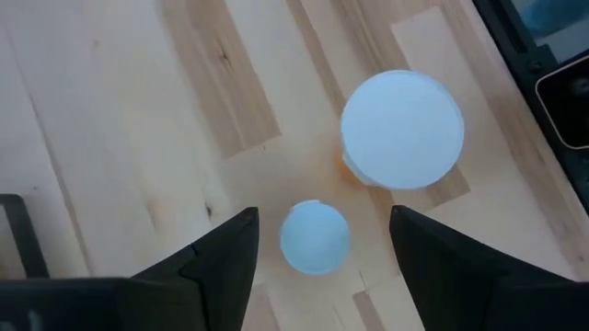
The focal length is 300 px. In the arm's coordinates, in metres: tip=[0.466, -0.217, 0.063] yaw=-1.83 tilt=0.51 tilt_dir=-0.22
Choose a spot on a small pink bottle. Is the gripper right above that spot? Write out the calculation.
Small pink bottle: at (315, 238)
Where the gripper would land: (324, 220)
Gap right in the image ≈ -0.004 m
Gap up in the image ≈ -0.007 m
Image right, in the arm's axes = (cos(yaw), sin(yaw)) = (cos(-1.83), sin(-1.83)) = (-0.256, -0.967)
Image up, in the arm's axes = (-sin(yaw), cos(yaw)) = (0.967, -0.256)
Move = gap right × image right + gap up × image up = -0.004 × (-0.256, -0.967) + (-0.007) × (0.967, -0.256) = (-0.006, 0.006) m
New position = tip + move = (0.466, -0.217) + (-0.006, 0.006) = (0.460, -0.211) m
Distance to move = √((-0.006)² + 0.006²) = 0.008 m
Lined up (within 0.02 m)? 0.008 < 0.02, so yes
